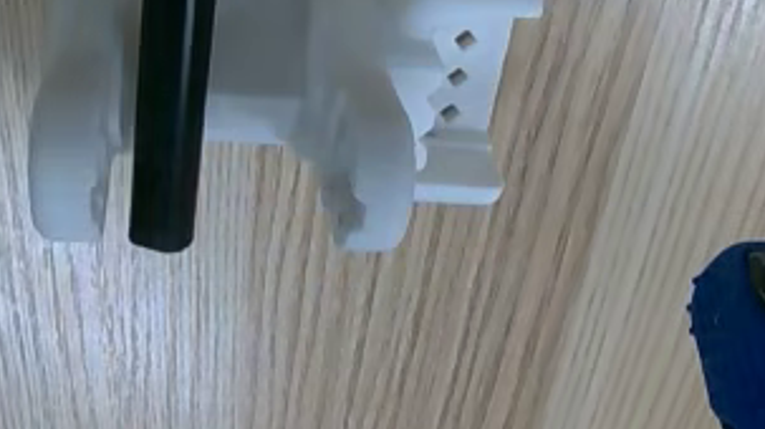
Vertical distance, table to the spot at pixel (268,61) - 0.7 inches
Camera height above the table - 7.2 inches
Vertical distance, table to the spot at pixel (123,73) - 1.2 inches
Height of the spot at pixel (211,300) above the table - 0.0 inches
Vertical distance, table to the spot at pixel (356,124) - 2.0 inches
